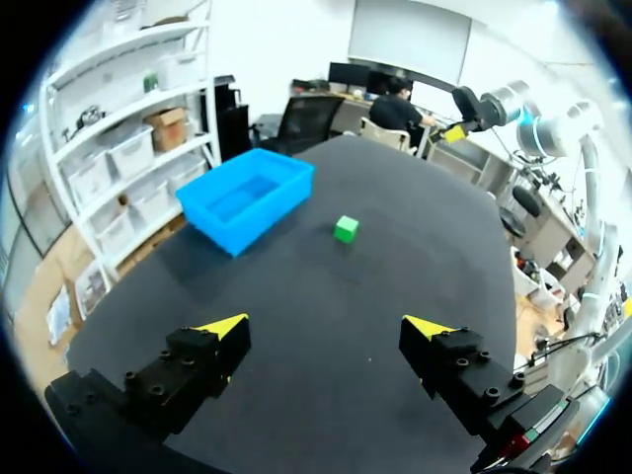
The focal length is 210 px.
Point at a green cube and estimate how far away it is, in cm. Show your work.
Location: (346, 228)
Edge pixels: (340, 241), (350, 217)
Apparent span = √((350 - 340)² + (241 - 217)²) = 26 px
Physical span ≈ 4.4 cm
Distance from the camera = focal length · physical span / apparent span = 210 · 4.4 / 26 = 35.5 cm
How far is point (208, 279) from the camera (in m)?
0.275
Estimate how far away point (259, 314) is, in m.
0.252
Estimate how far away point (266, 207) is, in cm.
32.6
